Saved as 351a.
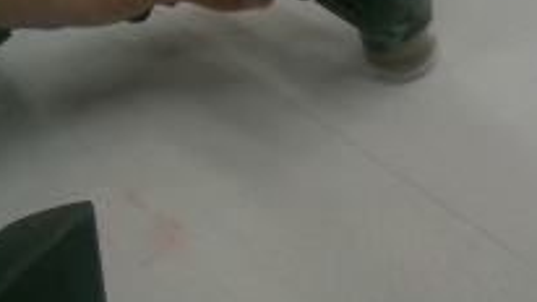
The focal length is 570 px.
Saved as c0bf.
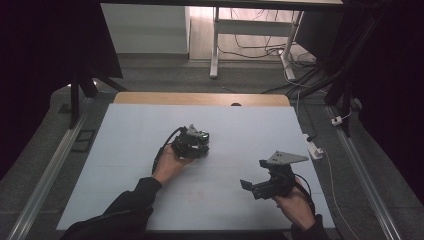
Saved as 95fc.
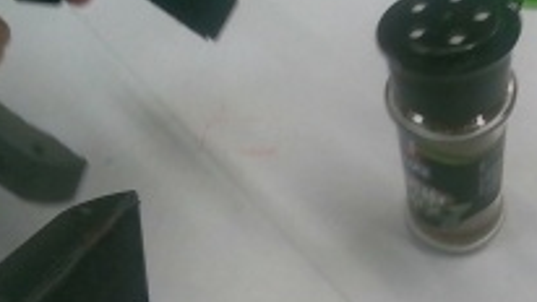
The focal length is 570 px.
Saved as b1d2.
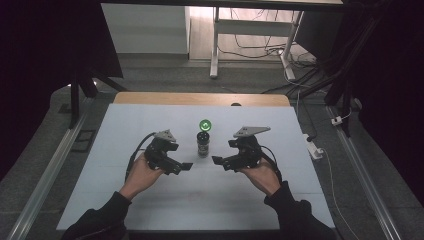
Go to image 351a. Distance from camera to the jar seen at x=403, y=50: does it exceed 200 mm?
yes
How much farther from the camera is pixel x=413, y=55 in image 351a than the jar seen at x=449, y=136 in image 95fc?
110 mm
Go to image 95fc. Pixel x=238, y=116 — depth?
around 313 mm
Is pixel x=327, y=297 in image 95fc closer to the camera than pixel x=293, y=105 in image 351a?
yes
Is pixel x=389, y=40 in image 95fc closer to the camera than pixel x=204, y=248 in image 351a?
yes
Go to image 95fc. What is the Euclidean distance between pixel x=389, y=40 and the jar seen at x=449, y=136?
around 35 mm
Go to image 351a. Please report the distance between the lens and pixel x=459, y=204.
around 237 mm
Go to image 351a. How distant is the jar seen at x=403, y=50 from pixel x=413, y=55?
around 8 mm
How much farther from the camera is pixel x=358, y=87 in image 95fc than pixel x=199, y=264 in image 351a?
53 mm
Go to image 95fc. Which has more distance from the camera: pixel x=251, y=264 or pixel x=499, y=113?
pixel x=251, y=264
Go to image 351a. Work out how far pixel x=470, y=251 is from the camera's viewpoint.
around 222 mm
